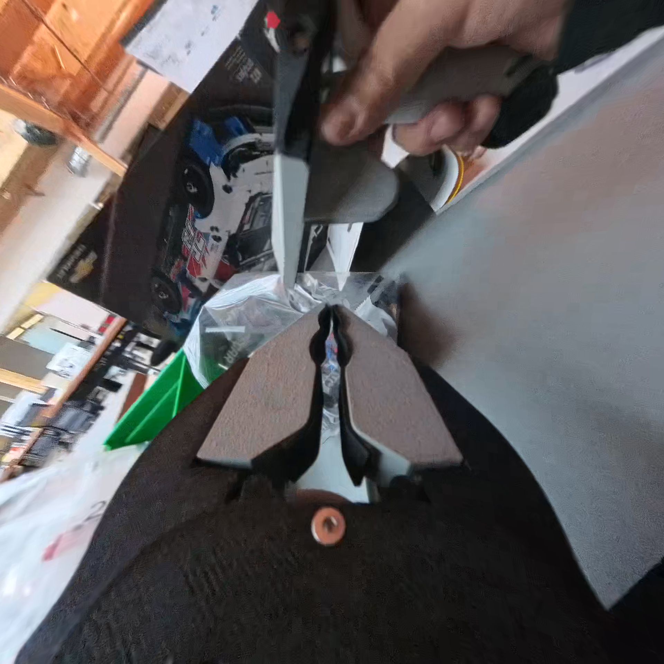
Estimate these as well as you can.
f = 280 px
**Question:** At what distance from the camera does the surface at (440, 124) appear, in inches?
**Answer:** 5.3 inches

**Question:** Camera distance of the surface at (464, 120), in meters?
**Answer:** 0.136 meters

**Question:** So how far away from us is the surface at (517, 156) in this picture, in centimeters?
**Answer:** 27.4 centimeters

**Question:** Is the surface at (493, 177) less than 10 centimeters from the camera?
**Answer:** No

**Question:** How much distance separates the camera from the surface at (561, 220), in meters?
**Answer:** 0.210 meters

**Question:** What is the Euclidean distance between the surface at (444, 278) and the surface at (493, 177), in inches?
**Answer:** 4.9 inches

